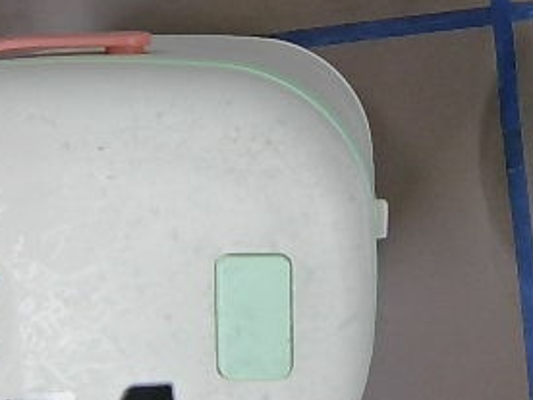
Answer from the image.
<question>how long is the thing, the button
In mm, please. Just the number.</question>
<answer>44</answer>
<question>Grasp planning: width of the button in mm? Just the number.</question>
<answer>26</answer>
